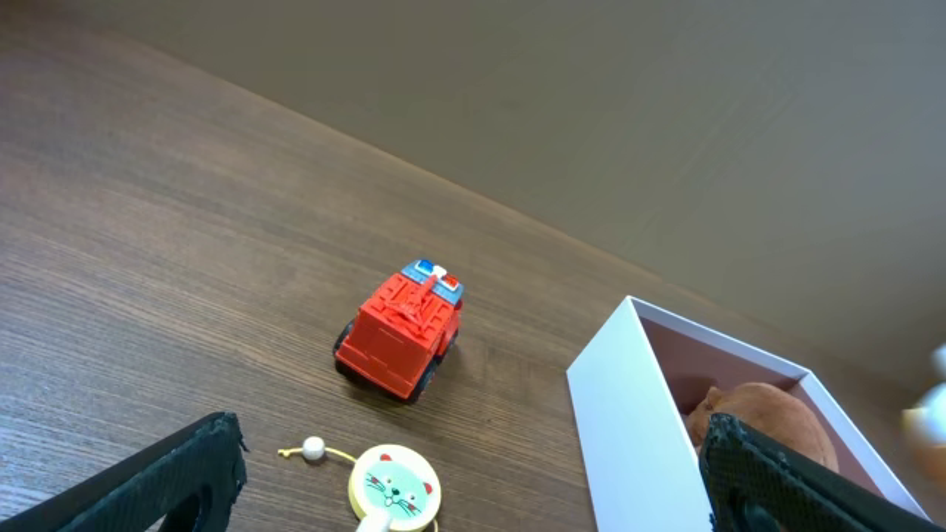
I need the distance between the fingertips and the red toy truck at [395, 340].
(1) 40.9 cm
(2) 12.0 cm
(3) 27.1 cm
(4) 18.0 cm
4

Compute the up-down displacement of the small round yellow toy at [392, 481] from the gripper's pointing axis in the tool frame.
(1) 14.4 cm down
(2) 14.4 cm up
1

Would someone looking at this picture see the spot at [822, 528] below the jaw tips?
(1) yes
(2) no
1

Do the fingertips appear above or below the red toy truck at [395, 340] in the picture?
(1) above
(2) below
2

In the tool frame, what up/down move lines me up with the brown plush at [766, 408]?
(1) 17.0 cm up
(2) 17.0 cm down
2

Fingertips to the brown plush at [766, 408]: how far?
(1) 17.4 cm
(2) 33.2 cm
2

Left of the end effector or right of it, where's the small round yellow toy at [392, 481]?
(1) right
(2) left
2

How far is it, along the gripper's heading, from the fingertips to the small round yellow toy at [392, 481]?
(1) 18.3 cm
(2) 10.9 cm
2

